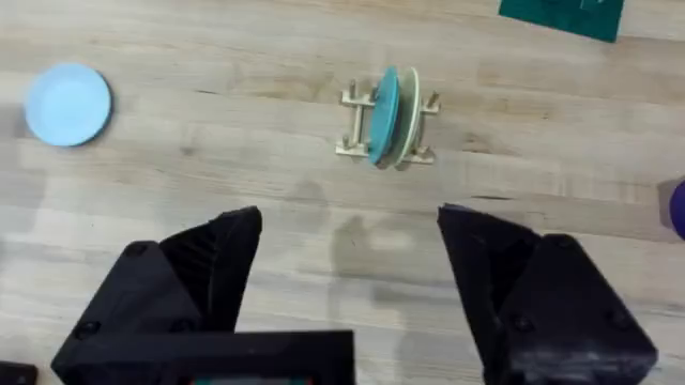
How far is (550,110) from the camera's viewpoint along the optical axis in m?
0.52

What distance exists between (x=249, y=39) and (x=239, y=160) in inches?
6.73

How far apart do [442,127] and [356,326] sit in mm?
281

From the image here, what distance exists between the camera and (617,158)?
51.2 centimetres

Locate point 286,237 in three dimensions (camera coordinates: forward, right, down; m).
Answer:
(0.508, -0.079, 0.066)

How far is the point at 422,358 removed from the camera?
48.8 centimetres

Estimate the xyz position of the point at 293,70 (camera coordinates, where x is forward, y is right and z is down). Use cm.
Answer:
(53.3, -7.3, -16.0)

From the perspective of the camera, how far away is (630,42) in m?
0.53

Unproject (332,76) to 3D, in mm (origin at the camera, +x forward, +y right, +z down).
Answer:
(531, -20, -150)

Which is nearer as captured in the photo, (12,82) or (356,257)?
(356,257)

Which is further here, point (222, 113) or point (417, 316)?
point (222, 113)

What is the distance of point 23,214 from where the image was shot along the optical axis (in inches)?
20.39

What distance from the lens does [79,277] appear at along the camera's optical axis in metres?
0.51

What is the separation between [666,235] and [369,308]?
390 millimetres

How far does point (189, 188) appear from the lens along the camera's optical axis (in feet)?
1.70

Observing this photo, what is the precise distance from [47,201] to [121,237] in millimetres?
113

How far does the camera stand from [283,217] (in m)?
0.51

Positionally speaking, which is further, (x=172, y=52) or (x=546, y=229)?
(x=172, y=52)

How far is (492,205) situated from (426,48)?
0.754ft

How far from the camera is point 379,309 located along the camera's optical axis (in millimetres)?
496

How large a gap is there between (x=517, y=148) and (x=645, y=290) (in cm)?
23.8
